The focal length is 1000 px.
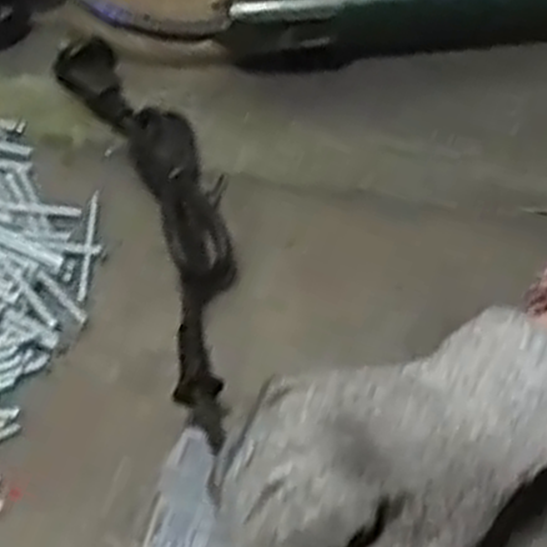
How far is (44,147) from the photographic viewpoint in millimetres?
518

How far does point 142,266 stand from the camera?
467 mm

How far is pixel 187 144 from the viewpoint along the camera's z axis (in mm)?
495

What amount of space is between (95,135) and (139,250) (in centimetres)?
7.7

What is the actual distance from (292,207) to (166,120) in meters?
0.079

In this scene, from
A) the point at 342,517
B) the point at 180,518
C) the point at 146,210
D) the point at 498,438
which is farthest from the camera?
the point at 146,210

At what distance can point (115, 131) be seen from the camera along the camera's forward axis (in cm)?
50.9

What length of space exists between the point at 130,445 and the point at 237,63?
0.722 feet

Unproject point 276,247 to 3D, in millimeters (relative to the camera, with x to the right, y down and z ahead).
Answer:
(1, -12, 466)

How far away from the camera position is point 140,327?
450mm

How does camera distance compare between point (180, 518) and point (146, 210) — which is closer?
point (180, 518)

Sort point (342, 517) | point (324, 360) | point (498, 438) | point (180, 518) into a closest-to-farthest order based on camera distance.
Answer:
point (342, 517) → point (498, 438) → point (180, 518) → point (324, 360)

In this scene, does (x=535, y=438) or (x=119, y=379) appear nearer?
(x=535, y=438)

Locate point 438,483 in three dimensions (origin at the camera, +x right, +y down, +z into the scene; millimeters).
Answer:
(51, 65, 308)

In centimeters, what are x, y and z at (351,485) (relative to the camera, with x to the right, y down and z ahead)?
(2.2, 6.0, 28.7)

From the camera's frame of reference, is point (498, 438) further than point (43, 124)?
No

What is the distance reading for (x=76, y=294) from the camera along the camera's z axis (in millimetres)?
458

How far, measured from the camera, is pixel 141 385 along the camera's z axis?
0.437 metres

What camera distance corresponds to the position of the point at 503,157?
491 millimetres

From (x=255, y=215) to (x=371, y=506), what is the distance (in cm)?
21.4

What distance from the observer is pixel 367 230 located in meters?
0.470

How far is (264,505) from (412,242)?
0.659 ft

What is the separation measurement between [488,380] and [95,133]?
26.1 centimetres
